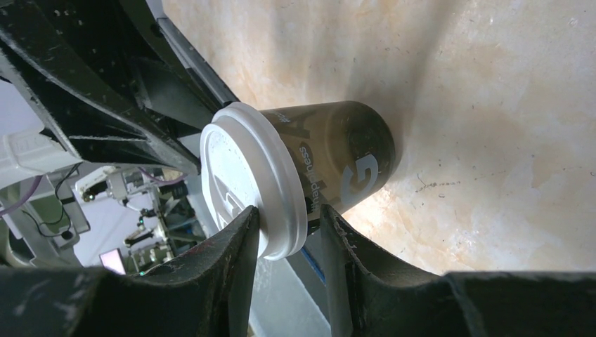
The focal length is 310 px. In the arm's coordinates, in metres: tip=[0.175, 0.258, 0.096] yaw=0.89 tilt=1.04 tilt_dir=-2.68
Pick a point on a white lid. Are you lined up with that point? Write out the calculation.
White lid: pixel (249, 175)
Spot straight below the gripper: (351, 189)
Offset right in the image ≈ -0.011 m
Offset up in the image ≈ 0.021 m
Image right, in the arm's axes = (cos(yaw), sin(yaw)) = (cos(0.89), sin(0.89)) = (0.629, 0.777)
Image up, in the arm's axes = (-sin(yaw), cos(yaw)) = (-0.777, 0.629)
Move = offset right × image right + offset up × image up = -0.011 × (0.629, 0.777) + 0.021 × (-0.777, 0.629) = (-0.023, 0.005) m
Goal = tip + move = (0.175, 0.258) + (-0.023, 0.005) = (0.152, 0.263) m
Length of the move = √((-0.023)² + 0.005²) = 0.024 m
Lined up (within 0.02 m)? 0.024 ≥ 0.02, so no
